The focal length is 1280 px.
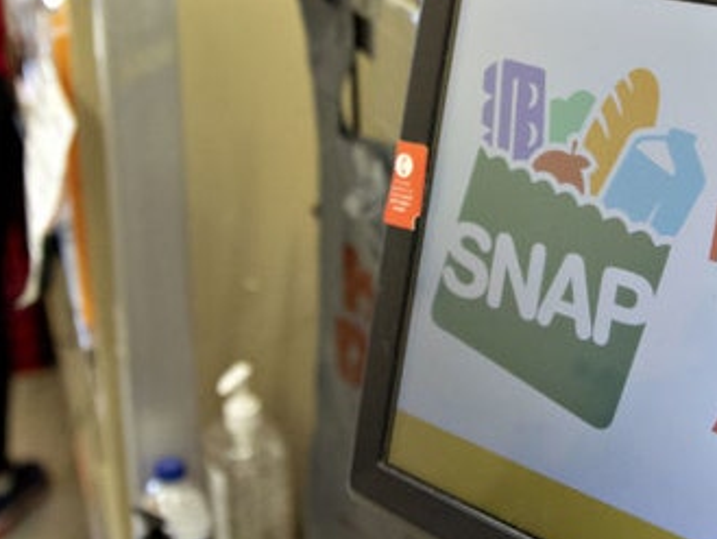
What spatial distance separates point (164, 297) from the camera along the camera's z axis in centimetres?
166

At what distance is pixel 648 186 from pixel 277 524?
3.90 feet

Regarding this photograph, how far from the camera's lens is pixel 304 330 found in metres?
1.99

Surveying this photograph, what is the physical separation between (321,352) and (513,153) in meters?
0.69

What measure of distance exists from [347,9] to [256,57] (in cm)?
50

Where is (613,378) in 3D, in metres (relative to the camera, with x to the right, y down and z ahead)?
(0.16, 0.07, 0.79)

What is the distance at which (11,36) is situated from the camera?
312 centimetres

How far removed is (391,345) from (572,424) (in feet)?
0.53

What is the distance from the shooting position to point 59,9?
185 centimetres

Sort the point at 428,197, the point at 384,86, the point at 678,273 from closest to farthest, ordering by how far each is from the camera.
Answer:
the point at 678,273 → the point at 428,197 → the point at 384,86

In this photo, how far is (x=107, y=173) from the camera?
1.66m

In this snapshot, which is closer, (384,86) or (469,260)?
(469,260)

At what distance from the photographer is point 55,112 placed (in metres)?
1.71

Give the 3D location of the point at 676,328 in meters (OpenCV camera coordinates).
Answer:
(0.19, 0.04, 0.75)

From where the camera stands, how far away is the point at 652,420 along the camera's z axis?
0.77m

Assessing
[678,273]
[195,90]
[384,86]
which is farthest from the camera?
[195,90]

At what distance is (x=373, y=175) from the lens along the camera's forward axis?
4.27 ft

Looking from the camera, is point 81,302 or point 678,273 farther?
point 81,302

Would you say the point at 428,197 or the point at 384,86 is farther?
the point at 384,86

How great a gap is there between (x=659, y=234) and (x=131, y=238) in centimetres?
97

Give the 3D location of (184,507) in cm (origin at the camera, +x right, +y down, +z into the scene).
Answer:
(-20, 27, 154)

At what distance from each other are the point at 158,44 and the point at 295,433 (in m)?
0.73

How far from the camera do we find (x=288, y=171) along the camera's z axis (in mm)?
1890
